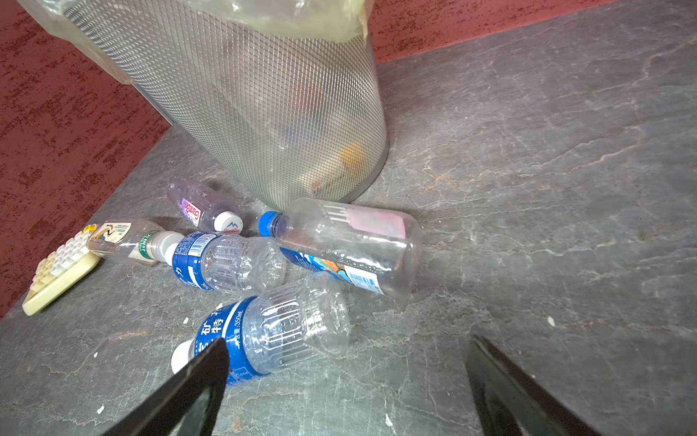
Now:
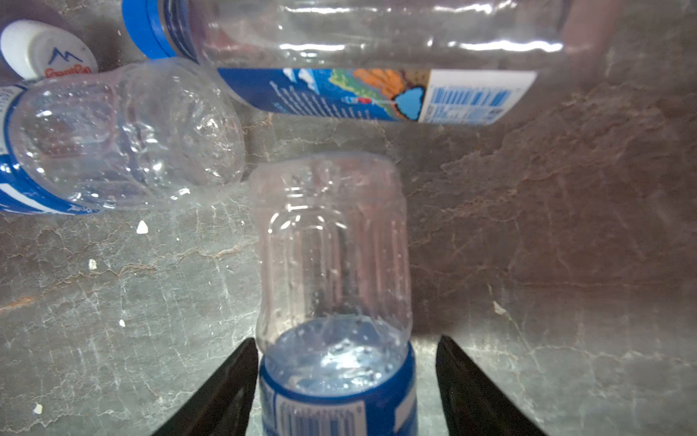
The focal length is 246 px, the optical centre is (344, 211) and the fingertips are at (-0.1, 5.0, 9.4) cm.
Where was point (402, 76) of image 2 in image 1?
[336, 265]
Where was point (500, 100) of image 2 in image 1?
[372, 282]
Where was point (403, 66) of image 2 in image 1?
[335, 261]
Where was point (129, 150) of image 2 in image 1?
[239, 265]
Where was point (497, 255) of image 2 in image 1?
[393, 379]
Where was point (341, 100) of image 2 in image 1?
[320, 268]
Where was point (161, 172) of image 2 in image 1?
[245, 276]
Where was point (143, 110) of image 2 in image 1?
[250, 252]
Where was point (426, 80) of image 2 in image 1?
[344, 268]
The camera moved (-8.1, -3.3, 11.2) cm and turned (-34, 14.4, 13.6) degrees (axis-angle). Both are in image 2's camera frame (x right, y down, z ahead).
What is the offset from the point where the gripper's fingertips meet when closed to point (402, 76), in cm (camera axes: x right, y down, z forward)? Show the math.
Match in image 1: (336, 265)
Lens distortion: small
Corrected for the turn = (336, 265) rotated by (34, -14.4, -13.6) degrees = (264, 122)
Disparity in x = 264 − 402 = -138 px
Pixels from centre = 264 − 344 = -80 px
Depth = (focal length × move right − pixels from centre × move ahead) ÷ disparity = (246 × (-8.1) − (-80) × 11.2) ÷ (-138) = (-1992.6 − (-896)) ÷ (-138) = -1096.6 ÷ (-138) = 7.9 cm
Right of the camera ≈ 1.9 cm
Down from the camera ≈ -4.1 cm
From the fingertips = (right, down, depth) − fingertips = (1.9, -4.1, 7.9) − (-0.1, 5.0, 9.4) = (2.0, -9.1, -1.5) cm
Would closing now pinch that exact spot? no
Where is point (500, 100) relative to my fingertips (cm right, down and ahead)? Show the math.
Match in image 1: (372, 282)
Lens distortion: small
Corrected for the turn = (372, 282) rotated by (34, -14.4, -13.6) degrees = (307, 131)
Disparity in x = 307 − 500 = -193 px
Pixels from centre = 307 − 344 = -37 px
Depth = (focal length × move right − pixels from centre × move ahead) ÷ disparity = (246 × (-8.1) − (-37) × 11.2) ÷ (-193) = (-1992.6 − (-414.4)) ÷ (-193) = -1578.2 ÷ (-193) = 8.2 cm
Right of the camera ≈ 5.2 cm
Down from the camera ≈ -3.5 cm
From the fingertips = (right, down, depth) − fingertips = (5.2, -3.5, 8.2) − (-0.1, 5.0, 9.4) = (5.3, -8.5, -1.2) cm
Would closing now pinch that exact spot? no
